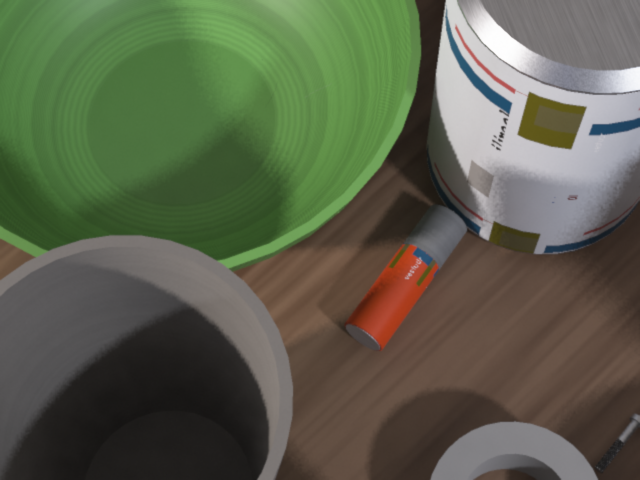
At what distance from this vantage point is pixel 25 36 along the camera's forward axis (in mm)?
417

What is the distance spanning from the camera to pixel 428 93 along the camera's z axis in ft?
1.404

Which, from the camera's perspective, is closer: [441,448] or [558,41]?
[558,41]

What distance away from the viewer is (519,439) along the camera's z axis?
1.176 ft

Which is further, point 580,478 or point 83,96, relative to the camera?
point 83,96

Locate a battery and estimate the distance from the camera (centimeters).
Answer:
[406, 277], 38.5 centimeters

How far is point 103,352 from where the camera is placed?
33.8 cm

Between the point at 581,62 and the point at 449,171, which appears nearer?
the point at 581,62

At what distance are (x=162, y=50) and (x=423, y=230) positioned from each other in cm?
11.6

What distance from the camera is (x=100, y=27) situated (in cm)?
43.1

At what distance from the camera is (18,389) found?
316 mm

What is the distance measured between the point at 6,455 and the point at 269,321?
0.267 ft

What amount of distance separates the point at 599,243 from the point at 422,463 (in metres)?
0.095

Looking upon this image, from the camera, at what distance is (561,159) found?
1.110 feet

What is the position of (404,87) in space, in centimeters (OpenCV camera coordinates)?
(2.5, -4.6, 37.0)

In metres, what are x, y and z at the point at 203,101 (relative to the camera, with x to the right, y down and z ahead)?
(-0.040, -0.048, 0.423)

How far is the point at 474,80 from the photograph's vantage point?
0.329 metres

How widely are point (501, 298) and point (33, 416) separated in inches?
6.06
